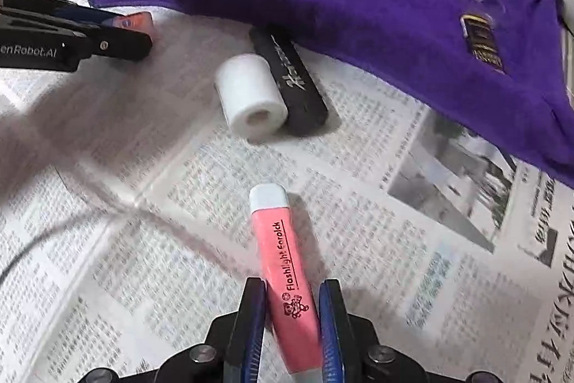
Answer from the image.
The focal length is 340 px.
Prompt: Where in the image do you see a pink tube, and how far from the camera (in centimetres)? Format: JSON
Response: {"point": [286, 269], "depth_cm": 12.1}

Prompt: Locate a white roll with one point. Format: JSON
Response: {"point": [250, 95]}

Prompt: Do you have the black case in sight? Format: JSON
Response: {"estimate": true}

